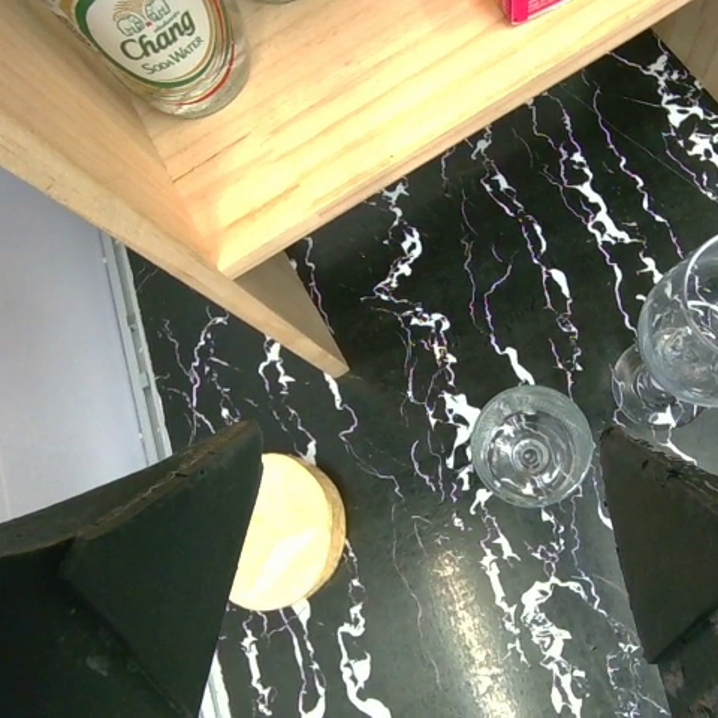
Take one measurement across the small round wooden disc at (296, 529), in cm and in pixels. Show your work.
Real size ≈ 9.9 cm
Opposite edges: (278, 608), (311, 467)
Size in the image = √((311 - 278)² + (608 - 467)²) = 145 px
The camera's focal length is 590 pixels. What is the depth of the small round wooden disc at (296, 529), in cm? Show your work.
Distance = focal length · real size / size in the image = 590 · 9.9 / 145 = 40.3 cm
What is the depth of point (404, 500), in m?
0.44
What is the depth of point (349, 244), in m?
0.50
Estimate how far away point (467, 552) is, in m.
0.43
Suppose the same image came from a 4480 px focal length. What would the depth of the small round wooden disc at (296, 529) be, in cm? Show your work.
Distance = focal length · real size / size in the image = 4480 · 9.9 / 145 = 305.9 cm
